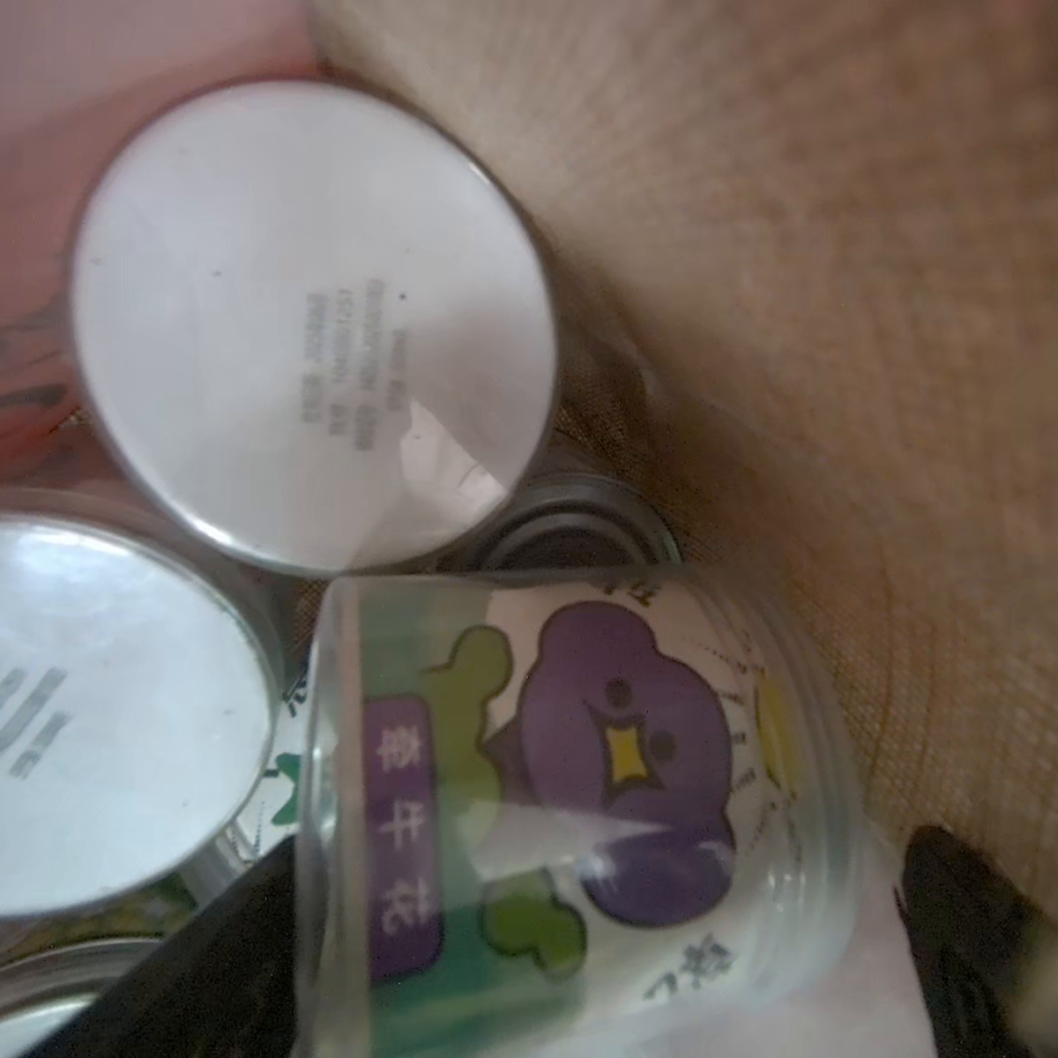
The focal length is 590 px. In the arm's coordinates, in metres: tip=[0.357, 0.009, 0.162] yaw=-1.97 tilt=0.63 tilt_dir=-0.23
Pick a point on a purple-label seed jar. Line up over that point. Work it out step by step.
Purple-label seed jar: at (595, 779)
Going straight down, the gripper lands at: (616, 862)
Error right in the image ≈ -0.001 m
Error up in the image ≈ 0.016 m
Image right, in the arm's axes = (cos(yaw), sin(yaw)) = (cos(-1.97), sin(-1.97)) = (-0.389, -0.921)
Image up, in the arm's axes = (-sin(yaw), cos(yaw)) = (0.921, -0.389)
Move = error right × image right + error up × image up = -0.001 × (-0.389, -0.921) + 0.016 × (0.921, -0.389) = (0.015, -0.005) m
New position = tip + move = (0.357, 0.009) + (0.015, -0.005) = (0.372, 0.004) m
Distance to move = √(0.015² + (-0.005)²) = 0.016 m
Lined up to begin with (within 0.02 m)? 0.016 < 0.02, so yes
